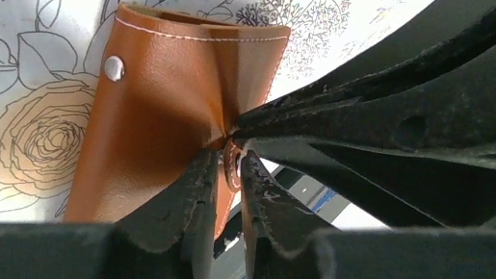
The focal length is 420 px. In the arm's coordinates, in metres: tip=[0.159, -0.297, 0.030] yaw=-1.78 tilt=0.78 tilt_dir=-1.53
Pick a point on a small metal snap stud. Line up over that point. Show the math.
Small metal snap stud: pixel (113, 66)
Spot straight below the gripper: (225, 155)
Offset right in the image: about -0.029 m
Offset up in the image: about 0.046 m
Image right, in the arm's axes = (cos(yaw), sin(yaw)) = (cos(-1.78), sin(-1.78)) = (-0.208, -0.978)
Image up, in the arm's axes = (-sin(yaw), cos(yaw)) = (0.978, -0.208)
Move = offset right * image right + offset up * image up = -0.029 * (-0.208, -0.978) + 0.046 * (0.978, -0.208) = (0.051, 0.019) m
New position = tip + move = (0.159, -0.297) + (0.051, 0.019) = (0.210, -0.278) m
Length of the move = sqrt(0.051^2 + 0.019^2) = 0.054 m
Lined up to begin with (within 0.02 m)? 0.054 >= 0.02, so no
